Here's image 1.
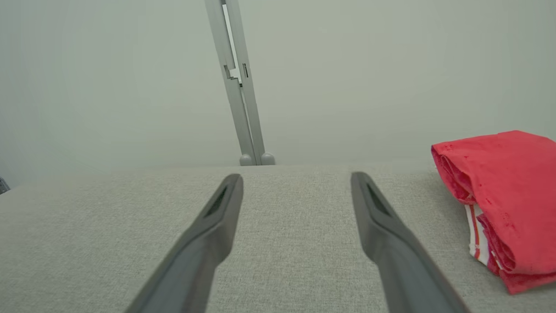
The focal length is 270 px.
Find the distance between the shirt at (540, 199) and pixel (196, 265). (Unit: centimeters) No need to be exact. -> 30 centimeters
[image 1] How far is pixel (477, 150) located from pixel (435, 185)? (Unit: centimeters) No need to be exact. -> 7 centimeters
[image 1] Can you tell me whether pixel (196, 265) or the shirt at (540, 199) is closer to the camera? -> pixel (196, 265)
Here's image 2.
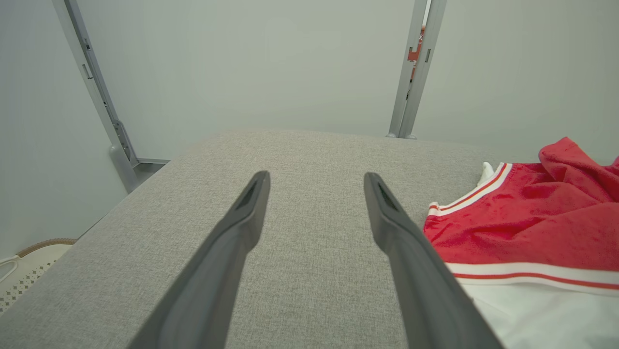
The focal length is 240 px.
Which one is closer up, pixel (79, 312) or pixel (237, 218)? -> pixel (237, 218)
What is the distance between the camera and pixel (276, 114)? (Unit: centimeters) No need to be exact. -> 79 centimeters
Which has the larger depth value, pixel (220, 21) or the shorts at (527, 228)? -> pixel (220, 21)
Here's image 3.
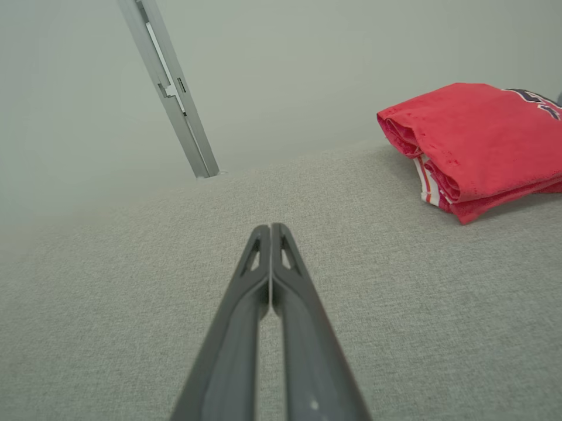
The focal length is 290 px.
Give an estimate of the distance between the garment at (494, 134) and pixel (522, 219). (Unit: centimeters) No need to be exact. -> 8 centimeters
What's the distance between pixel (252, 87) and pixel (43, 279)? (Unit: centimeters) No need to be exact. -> 59 centimeters
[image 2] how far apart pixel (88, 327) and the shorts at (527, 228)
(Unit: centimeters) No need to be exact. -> 37 centimeters
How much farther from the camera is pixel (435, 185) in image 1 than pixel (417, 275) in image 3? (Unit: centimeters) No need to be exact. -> 13 centimeters
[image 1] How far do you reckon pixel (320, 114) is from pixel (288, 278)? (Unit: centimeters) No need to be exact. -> 55 centimeters
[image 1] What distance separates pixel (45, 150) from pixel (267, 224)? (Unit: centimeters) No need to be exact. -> 102 centimeters
